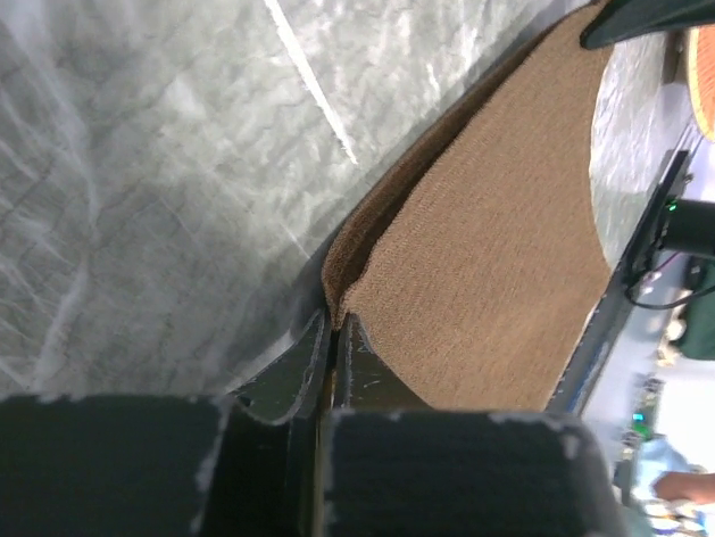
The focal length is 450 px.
How much extra depth does the surface at (325, 99) have over the surface at (49, 317)? Answer in a sentence.
The surface at (325, 99) is 4.1 centimetres farther back.

How much extra depth does the surface at (275, 266) have over the surface at (47, 42)? Answer in a sentence.
The surface at (275, 266) is 5.5 centimetres farther back.

How much extra depth does the surface at (309, 168) have over the surface at (110, 137)? Answer in a sentence.
The surface at (309, 168) is 4.3 centimetres farther back.

distance the surface at (110, 137) and the surface at (66, 30)
Tell me briefly.
Approximately 2.2 centimetres.

In this picture, how far from the camera is the surface at (66, 30)? Answer in a sentence.
That's 9.1 centimetres.

